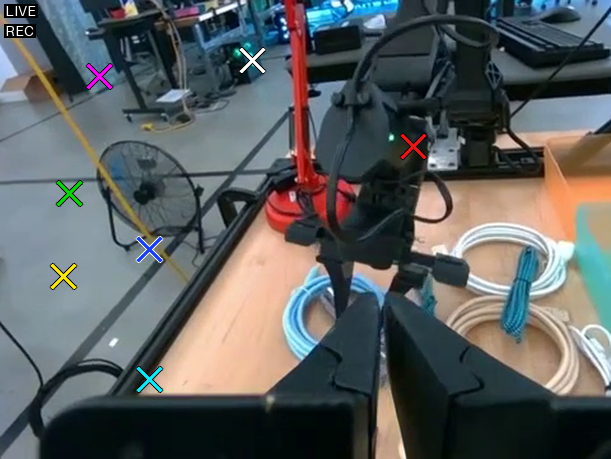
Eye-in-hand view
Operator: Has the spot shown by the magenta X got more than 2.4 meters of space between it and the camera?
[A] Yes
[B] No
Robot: A
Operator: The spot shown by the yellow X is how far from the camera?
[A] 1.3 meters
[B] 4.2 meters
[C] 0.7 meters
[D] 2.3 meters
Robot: D
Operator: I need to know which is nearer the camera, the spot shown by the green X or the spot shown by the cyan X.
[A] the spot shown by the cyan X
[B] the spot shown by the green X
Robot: A
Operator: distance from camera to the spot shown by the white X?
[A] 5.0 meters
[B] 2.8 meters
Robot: A
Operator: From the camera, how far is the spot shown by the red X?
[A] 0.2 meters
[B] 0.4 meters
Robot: B
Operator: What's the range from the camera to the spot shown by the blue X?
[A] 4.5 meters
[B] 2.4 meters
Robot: B
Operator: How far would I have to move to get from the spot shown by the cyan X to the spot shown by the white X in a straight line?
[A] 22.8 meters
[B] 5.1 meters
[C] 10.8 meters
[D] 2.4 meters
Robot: B
